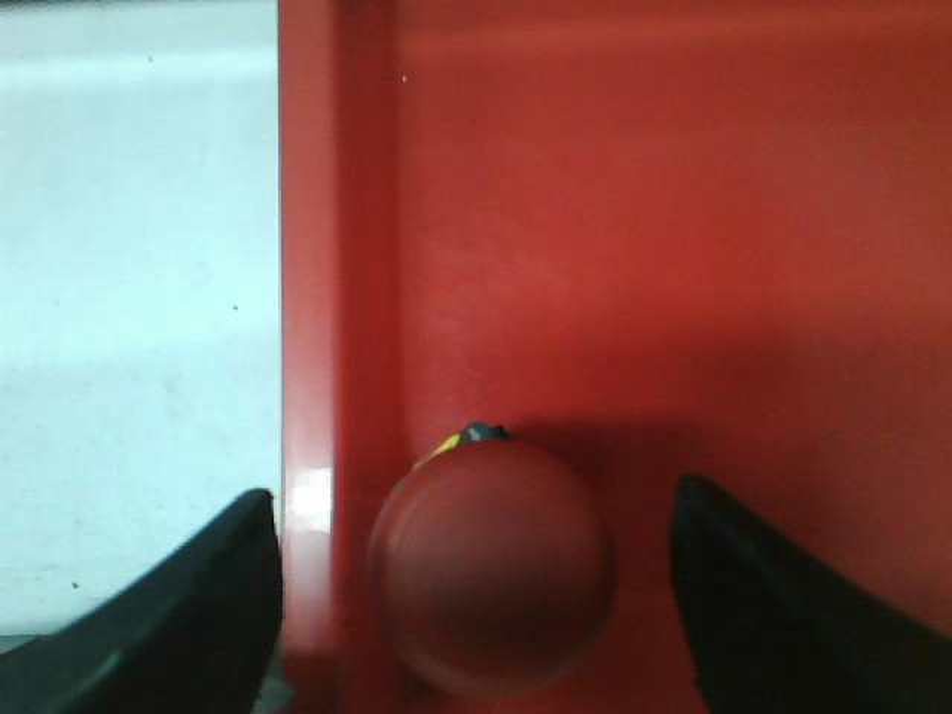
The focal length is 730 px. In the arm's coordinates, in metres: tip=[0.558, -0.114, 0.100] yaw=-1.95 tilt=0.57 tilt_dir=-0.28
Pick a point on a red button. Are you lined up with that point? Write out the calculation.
Red button: pixel (491, 573)
Spot straight below the gripper: (490, 540)
Gap right in the picture ≈ 0.001 m
Gap up in the picture ≈ -0.004 m
Picture right, in the arm's axes = (cos(yaw), sin(yaw)) = (cos(-1.95), sin(-1.95)) = (-0.370, -0.929)
Picture up, in the arm's axes = (-sin(yaw), cos(yaw)) = (0.929, -0.370)
Move = gap right × picture right + gap up × picture up = 0.001 × (-0.370, -0.929) + (-0.004) × (0.929, -0.370) = (-0.004, 0.001) m
Target = tip + move = (0.558, -0.114) + (-0.004, 0.001) = (0.554, -0.113) m
Distance to move = √((-0.004)² + 0.001²) = 0.004 m
Lined up (within 0.02 m)? 0.004 < 0.02, so yes
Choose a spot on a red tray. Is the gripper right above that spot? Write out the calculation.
Red tray: pixel (670, 268)
Spot straight below the gripper: (490, 540)
Gap right in the picture ≈ 0.044 m
Gap up in the picture ≈ 0.063 m
Picture right, in the arm's axes = (cos(yaw), sin(yaw)) = (cos(-1.95), sin(-1.95)) = (-0.370, -0.929)
Picture up, in the arm's axes = (-sin(yaw), cos(yaw)) = (0.929, -0.370)
Move = gap right × picture right + gap up × picture up = 0.044 × (-0.370, -0.929) + 0.063 × (0.929, -0.370) = (0.042, -0.064) m
Target = tip + move = (0.558, -0.114) + (0.042, -0.064) = (0.600, -0.178) m
Distance to move = √(0.042² + (-0.064)²) = 0.077 m
Lined up (within 0.02 m)? 0.077 ≥ 0.02, so no
